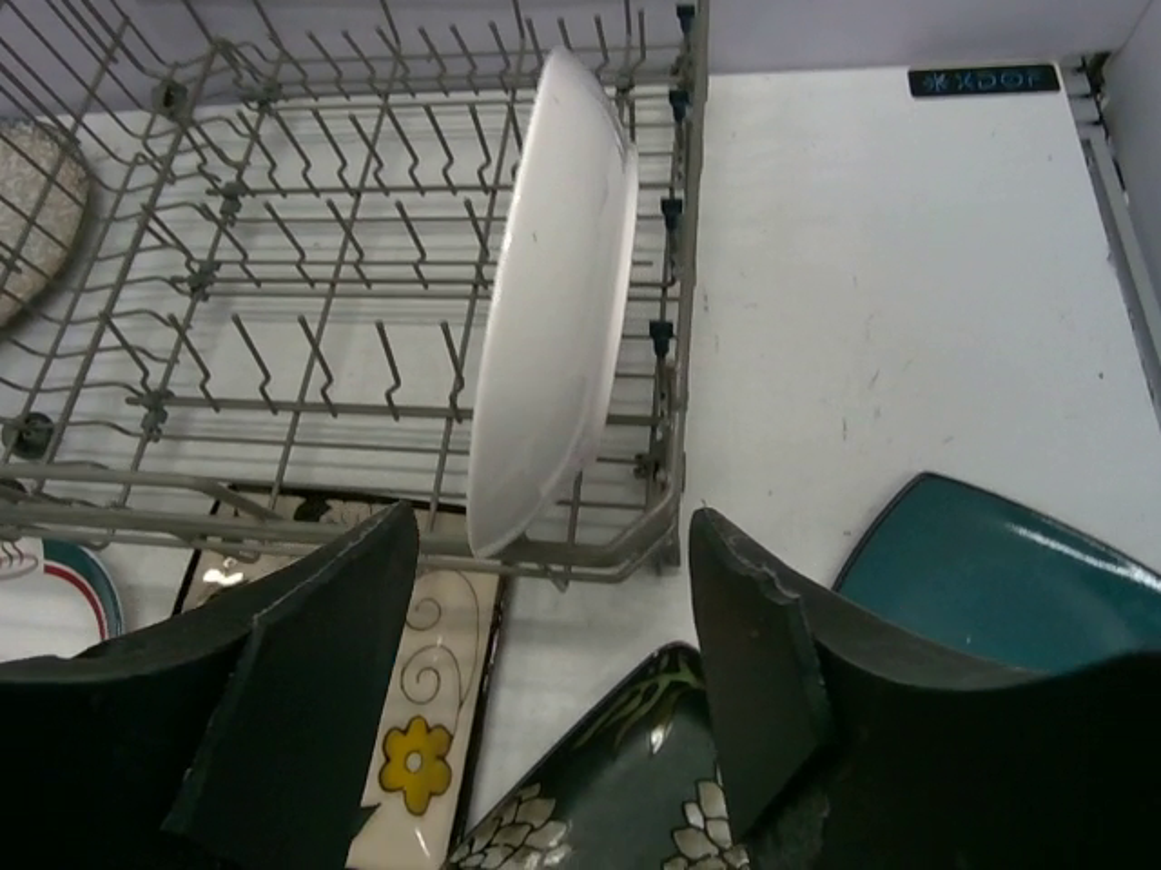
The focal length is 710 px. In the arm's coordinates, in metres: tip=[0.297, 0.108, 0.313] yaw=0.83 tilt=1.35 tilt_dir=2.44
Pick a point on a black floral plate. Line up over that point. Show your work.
Black floral plate: at (626, 792)
Going straight down, the gripper lands at: (643, 692)
Offset right in the picture ≈ -0.012 m
Offset up in the picture ≈ -0.050 m
Picture right, in the arm's axes = (cos(yaw), sin(yaw)) = (cos(0.83), sin(0.83)) = (0.675, 0.738)
Picture up, in the arm's axes = (-sin(yaw), cos(yaw)) = (-0.738, 0.675)
Move = offset right × picture right + offset up × picture up = -0.012 × (0.675, 0.738) + (-0.050) × (-0.738, 0.675) = (0.029, -0.043) m
Goal = tip + move = (0.297, 0.108) + (0.029, -0.043) = (0.326, 0.065) m
Distance to move = √(0.029² + (-0.043)²) = 0.052 m
Lined up before moving (within 0.02 m)? 0.052 ≥ 0.02, so no
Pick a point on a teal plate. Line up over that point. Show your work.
Teal plate: at (969, 570)
Going straight down, the gripper lands at: (643, 692)
Offset right in the picture ≈ 0.185 m
Offset up in the picture ≈ 0.064 m
Picture right, in the arm's axes = (cos(yaw), sin(yaw)) = (cos(0.83), sin(0.83)) = (0.675, 0.738)
Picture up, in the arm's axes = (-sin(yaw), cos(yaw)) = (-0.738, 0.675)
Move = offset right × picture right + offset up × picture up = 0.185 × (0.675, 0.738) + 0.064 × (-0.738, 0.675) = (0.078, 0.180) m
Goal = tip + move = (0.297, 0.108) + (0.078, 0.180) = (0.375, 0.288) m
Distance to move = √(0.078² + 0.180²) = 0.196 m
Lined up before moving (within 0.02 m)? 0.196 ≥ 0.02, so no
